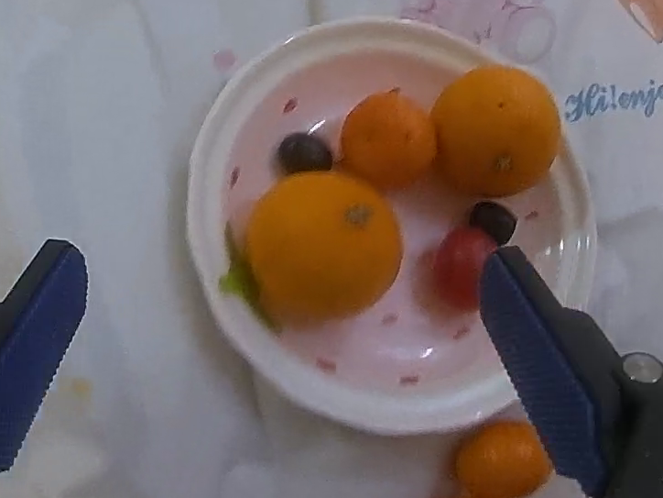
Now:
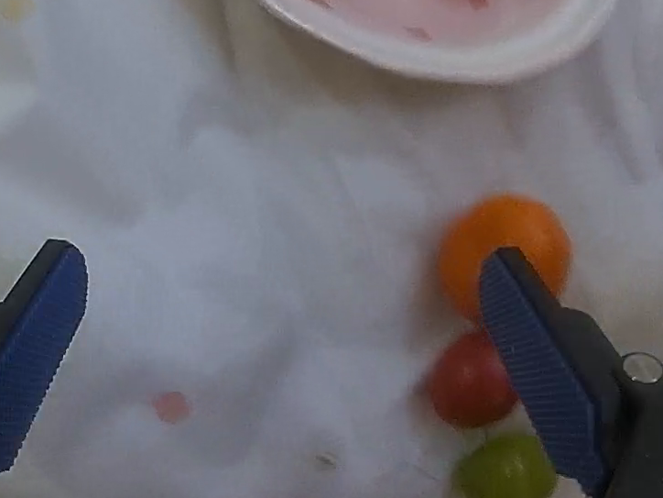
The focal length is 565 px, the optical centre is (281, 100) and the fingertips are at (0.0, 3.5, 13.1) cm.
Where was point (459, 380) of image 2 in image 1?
out of view
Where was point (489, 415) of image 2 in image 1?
out of view
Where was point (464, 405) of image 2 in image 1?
out of view
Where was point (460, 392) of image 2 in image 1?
out of view
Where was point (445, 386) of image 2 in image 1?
out of view
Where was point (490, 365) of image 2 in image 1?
out of view
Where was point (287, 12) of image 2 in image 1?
[299, 394]
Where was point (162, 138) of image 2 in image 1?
[205, 489]
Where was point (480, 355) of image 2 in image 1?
out of view
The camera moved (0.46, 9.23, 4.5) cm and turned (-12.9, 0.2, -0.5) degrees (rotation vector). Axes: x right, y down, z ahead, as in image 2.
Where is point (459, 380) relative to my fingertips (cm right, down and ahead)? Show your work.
Match in image 1: out of view, so can't triangulate
Estimated depth: about 14.5 cm
Right of the camera: about 5.2 cm
Down from the camera: about 8.2 cm
From the fingertips = (right, down, depth) - fingertips = (5.2, 8.2, 14.5) - (0.0, 3.5, 13.1) = (5.2, 4.7, 1.4) cm
Between the fingers? no
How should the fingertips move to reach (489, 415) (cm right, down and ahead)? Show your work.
Match in image 1: out of view, so can't triangulate
Estimated depth: about 14.0 cm
Right of the camera: about 6.2 cm
Down from the camera: about 9.3 cm
From the fingertips = (right, down, depth) - fingertips = (6.2, 9.3, 14.0) - (0.0, 3.5, 13.1) = (6.2, 5.8, 0.9) cm
Between the fingers? no
